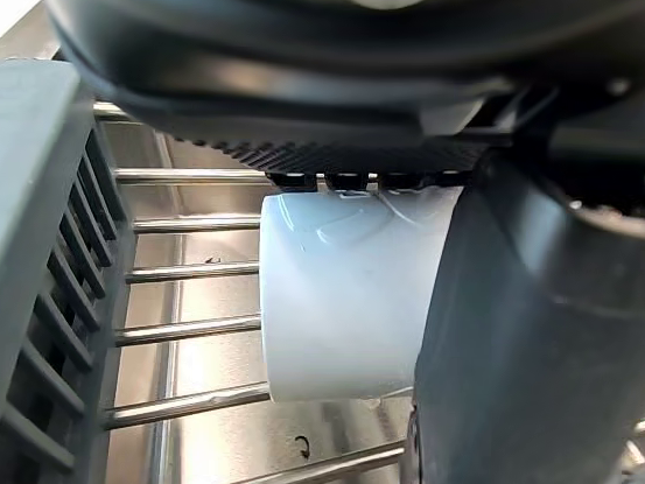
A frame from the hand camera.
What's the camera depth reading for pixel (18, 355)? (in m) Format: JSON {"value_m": 0.085}
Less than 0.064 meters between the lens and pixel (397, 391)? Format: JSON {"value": false}
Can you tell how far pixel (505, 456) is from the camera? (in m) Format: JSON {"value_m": 0.053}
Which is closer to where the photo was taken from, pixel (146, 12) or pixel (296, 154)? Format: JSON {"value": "pixel (146, 12)"}
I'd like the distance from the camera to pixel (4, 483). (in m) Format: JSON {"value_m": 0.077}
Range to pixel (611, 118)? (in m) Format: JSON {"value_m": 0.043}
